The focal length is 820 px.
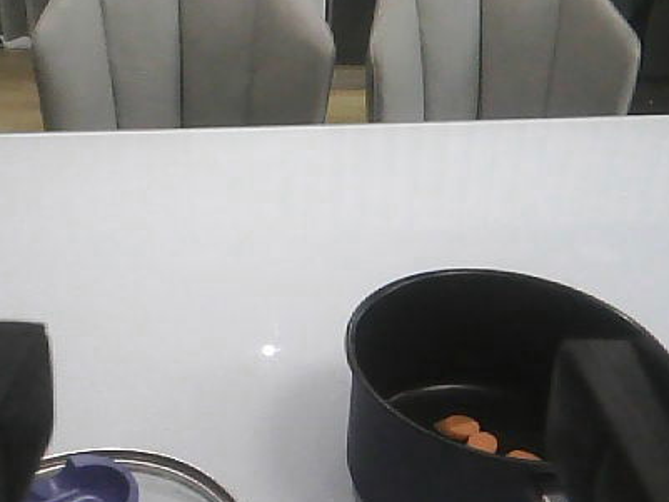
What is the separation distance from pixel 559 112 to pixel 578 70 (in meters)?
0.076

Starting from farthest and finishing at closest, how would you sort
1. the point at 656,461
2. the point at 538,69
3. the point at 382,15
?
1. the point at 538,69
2. the point at 382,15
3. the point at 656,461

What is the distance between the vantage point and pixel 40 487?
0.379 meters

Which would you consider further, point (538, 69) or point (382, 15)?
point (538, 69)

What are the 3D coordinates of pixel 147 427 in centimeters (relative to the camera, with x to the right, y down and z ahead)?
(-11.1, 10.5, 49.3)

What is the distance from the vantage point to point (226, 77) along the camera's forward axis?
133.0cm

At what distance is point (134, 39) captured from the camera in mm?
1272

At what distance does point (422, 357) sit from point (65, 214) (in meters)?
0.374

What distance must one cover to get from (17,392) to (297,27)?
4.062 feet

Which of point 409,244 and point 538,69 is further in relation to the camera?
point 538,69

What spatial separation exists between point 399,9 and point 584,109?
363 mm

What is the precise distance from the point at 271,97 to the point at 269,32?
4.10 inches

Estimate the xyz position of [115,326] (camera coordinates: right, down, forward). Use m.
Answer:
(-0.155, 0.053, 0.581)

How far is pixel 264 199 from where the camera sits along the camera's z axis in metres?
0.778

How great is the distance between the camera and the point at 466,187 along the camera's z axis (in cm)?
82.6

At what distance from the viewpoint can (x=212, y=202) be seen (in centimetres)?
76.5

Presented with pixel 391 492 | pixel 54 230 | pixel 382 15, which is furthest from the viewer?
pixel 382 15

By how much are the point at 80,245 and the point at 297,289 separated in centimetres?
19.1

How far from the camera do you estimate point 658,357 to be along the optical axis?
0.097 metres

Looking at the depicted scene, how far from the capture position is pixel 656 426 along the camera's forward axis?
8.9cm

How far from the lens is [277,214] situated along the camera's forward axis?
0.751 metres

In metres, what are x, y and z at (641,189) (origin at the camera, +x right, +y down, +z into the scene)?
(0.314, -0.064, 0.849)

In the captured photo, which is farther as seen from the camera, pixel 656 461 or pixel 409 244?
pixel 409 244
